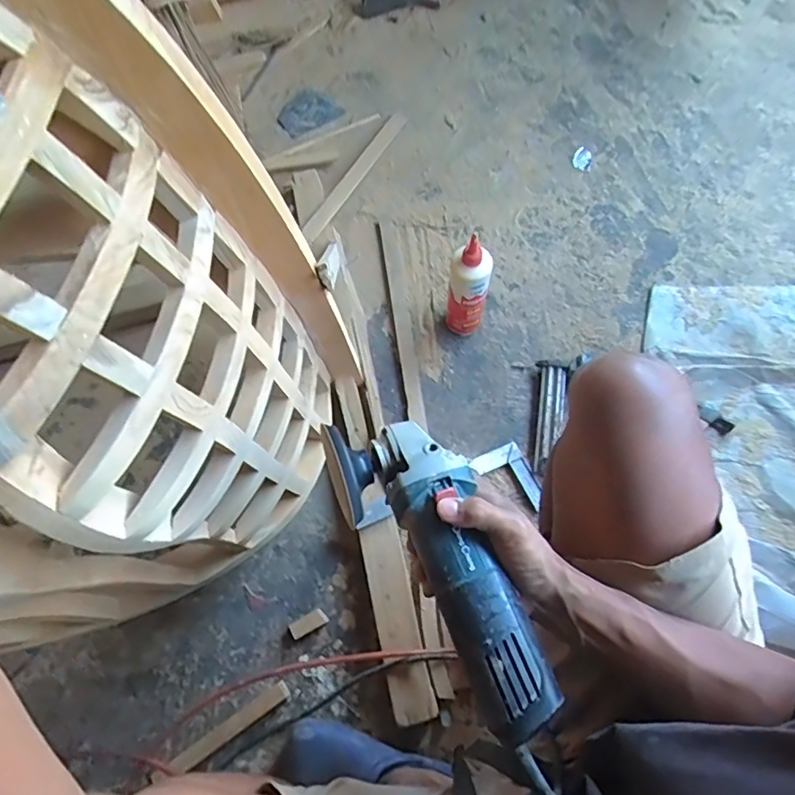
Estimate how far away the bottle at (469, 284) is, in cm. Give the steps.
Edges: (476, 232), (461, 336)
Real size ≈ 17.4 cm
Apparent size = √((476 - 461)² + (336 - 232)²) = 105 px
Focal length ≈ 520 px
Distance = focal length · real size / apparent size = 520 · 17.4 / 105 = 86.2 cm
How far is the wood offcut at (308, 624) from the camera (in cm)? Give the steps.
Edges: (290, 634), (325, 614)
Real size ≈ 6.1 cm
Apparent size = √((325 - 290)² + (634 - 614)²) = 40 px
Distance = focal length · real size / apparent size = 520 · 6.1 / 40 = 79.3 cm
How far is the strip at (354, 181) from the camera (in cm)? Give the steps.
Edges: (402, 116), (306, 238)
Real size ≈ 33.0 cm
Apparent size = √((402 - 306)² + (238 - 116)²) = 155 px
Distance = focal length · real size / apparent size = 520 · 33.0 / 155 = 110.7 cm
